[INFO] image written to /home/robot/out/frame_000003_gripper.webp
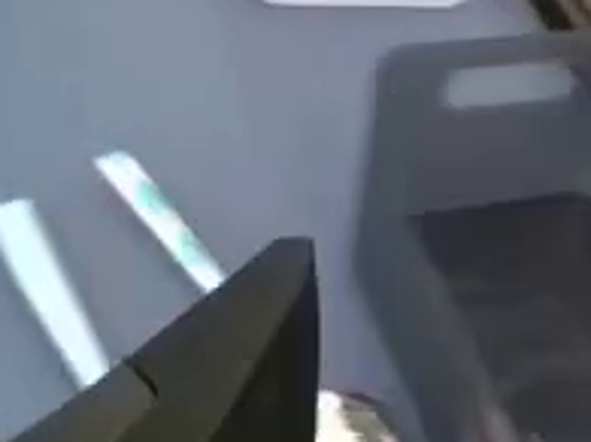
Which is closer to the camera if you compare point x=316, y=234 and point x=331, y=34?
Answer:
Point x=316, y=234
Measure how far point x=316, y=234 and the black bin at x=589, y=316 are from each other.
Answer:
108 mm
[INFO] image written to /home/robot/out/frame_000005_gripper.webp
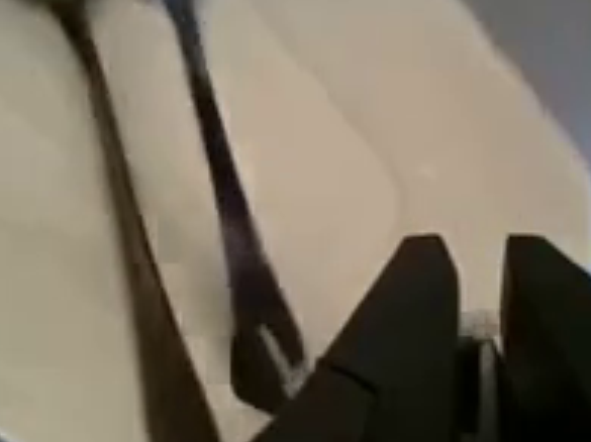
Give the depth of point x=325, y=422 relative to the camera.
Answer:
69 mm
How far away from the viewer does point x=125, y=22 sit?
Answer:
269 mm
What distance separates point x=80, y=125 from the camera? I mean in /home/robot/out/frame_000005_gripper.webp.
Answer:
277 mm
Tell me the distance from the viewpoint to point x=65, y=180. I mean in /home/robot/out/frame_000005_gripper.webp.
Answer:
277 mm
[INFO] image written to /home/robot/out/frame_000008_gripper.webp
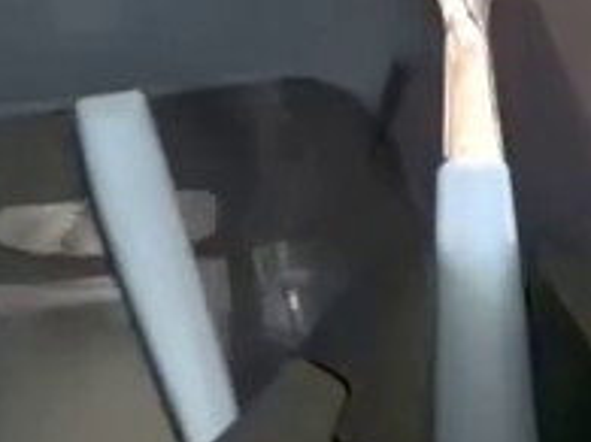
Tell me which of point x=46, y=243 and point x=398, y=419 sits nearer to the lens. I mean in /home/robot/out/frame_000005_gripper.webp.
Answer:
Point x=398, y=419
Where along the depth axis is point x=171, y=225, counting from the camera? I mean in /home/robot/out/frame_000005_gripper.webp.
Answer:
285 mm
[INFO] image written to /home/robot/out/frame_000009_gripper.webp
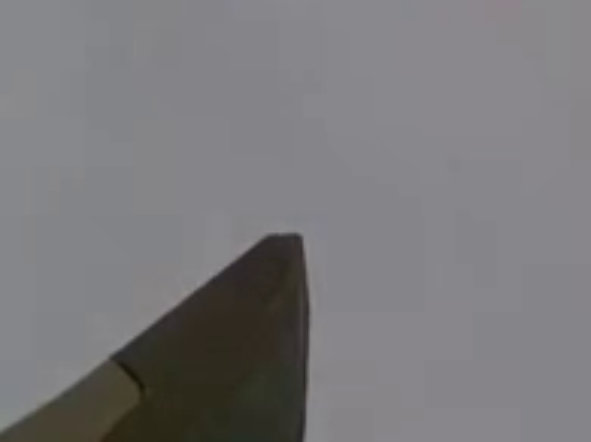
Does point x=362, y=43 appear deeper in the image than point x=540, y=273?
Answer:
Yes
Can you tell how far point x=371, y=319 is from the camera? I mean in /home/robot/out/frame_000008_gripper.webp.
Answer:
85 mm
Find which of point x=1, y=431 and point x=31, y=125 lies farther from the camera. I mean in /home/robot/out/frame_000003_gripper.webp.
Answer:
Point x=31, y=125
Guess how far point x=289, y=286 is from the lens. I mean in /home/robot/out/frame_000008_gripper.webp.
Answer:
201 mm
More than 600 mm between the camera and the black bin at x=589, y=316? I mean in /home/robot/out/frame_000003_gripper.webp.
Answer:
No
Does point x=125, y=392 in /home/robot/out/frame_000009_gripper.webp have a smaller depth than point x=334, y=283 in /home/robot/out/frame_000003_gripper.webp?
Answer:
Yes
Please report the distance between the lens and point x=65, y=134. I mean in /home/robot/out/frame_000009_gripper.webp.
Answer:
337 mm
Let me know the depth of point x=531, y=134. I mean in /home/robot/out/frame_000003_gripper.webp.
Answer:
381 mm
